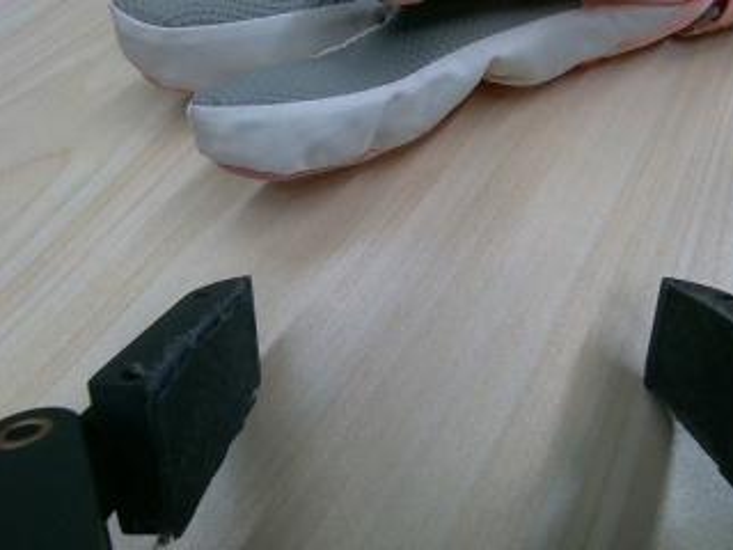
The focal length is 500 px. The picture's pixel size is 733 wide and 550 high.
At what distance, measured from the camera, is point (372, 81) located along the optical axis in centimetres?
10.8

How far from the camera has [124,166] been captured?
0.135 meters

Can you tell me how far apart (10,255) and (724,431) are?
150mm

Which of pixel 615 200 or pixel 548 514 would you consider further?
pixel 615 200

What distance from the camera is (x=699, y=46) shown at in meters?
0.143

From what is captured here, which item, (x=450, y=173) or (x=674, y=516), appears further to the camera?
(x=450, y=173)

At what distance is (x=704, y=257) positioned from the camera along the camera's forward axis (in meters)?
0.110

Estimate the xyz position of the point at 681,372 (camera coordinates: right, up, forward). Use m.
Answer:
(0.052, -0.016, 0.077)

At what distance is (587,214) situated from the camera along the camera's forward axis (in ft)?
0.388

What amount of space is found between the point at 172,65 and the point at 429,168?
0.065 m

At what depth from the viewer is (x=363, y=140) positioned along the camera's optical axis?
0.110 meters

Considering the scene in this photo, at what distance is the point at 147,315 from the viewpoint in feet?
0.376

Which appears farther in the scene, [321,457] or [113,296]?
[113,296]

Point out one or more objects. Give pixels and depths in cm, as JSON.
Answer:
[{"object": "grey-palmed glove", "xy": [383, 97], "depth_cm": 10.7}]

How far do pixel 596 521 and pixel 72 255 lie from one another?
5.01 inches

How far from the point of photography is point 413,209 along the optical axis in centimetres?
12.2

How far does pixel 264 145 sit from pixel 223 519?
0.237 ft

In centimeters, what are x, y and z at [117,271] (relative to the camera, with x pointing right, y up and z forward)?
(-5.7, 0.1, 12.0)
